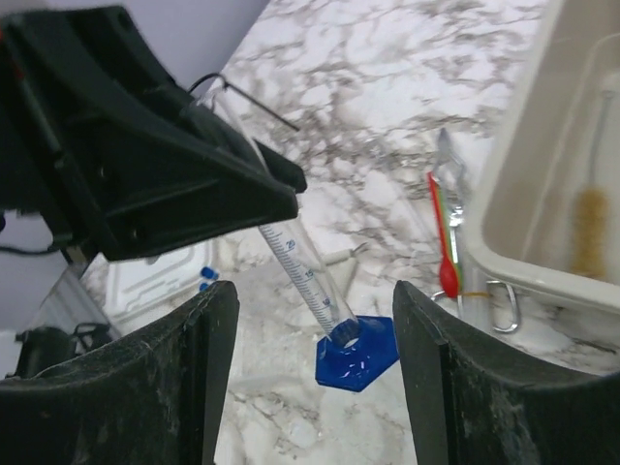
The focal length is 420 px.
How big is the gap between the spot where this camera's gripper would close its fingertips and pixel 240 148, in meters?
0.08

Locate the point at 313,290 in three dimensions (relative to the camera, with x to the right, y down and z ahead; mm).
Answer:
(2, 30, 221)

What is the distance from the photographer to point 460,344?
0.08 m

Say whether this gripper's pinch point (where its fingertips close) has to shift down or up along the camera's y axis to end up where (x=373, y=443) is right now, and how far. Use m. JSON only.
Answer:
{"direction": "down", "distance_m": 0.173}

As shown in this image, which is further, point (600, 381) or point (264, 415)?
point (264, 415)

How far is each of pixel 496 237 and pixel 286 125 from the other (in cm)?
41.6

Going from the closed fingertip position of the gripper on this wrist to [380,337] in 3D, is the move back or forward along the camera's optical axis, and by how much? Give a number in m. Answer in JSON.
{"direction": "forward", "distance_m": 0.085}

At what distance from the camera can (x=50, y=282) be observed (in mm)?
787

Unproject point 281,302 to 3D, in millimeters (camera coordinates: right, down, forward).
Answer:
(-33, 83, 499)

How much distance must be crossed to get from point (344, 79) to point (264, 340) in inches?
14.70

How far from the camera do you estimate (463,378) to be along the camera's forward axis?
6.8 centimetres

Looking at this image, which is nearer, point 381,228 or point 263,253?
point 381,228

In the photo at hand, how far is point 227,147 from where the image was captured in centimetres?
19.1

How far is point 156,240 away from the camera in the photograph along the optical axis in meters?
0.19

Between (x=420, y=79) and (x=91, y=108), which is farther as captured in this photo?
(x=420, y=79)

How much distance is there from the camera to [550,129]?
1.054ft

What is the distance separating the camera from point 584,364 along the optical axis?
31.7cm

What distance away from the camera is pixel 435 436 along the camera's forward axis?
0.09m

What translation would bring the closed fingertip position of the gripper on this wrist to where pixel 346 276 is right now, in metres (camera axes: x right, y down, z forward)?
(0.039, 0.029, 0.312)

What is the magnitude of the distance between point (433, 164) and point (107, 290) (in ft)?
1.82

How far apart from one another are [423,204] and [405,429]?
22.4 cm

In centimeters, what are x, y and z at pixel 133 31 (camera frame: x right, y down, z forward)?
(-8.2, -9.3, 19.8)

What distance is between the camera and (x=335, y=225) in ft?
1.65

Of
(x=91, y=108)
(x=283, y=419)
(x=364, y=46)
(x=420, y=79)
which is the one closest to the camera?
(x=91, y=108)

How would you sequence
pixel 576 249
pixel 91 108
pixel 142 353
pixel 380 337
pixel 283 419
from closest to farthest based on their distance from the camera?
1. pixel 142 353
2. pixel 91 108
3. pixel 380 337
4. pixel 576 249
5. pixel 283 419

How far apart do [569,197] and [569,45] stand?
12.7cm

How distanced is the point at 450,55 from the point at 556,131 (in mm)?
225
